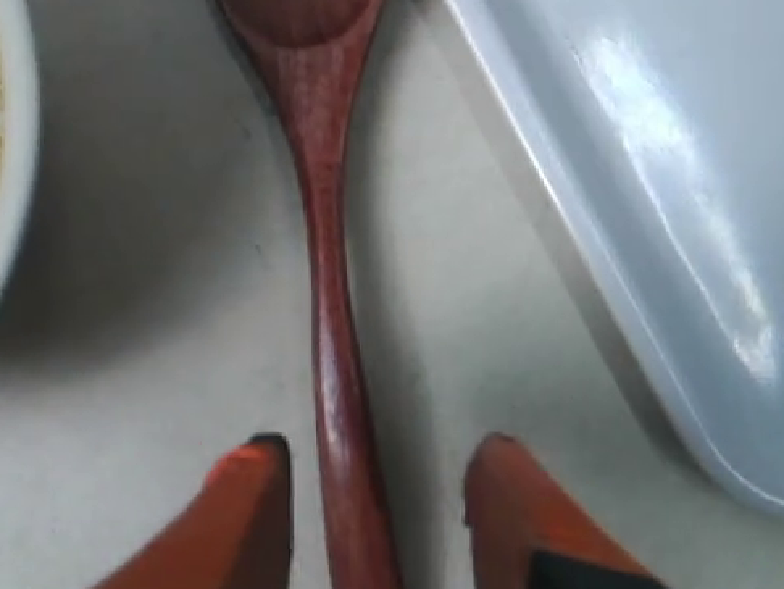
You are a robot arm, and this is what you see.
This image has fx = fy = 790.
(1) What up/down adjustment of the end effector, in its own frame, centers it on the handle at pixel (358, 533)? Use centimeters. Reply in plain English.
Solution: The up/down offset of the handle at pixel (358, 533) from the tool axis, in the tool frame, is 2.8 cm down.
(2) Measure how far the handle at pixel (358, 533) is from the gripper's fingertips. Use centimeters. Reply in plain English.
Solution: The distance from the fingertips to the handle at pixel (358, 533) is 3.8 cm.
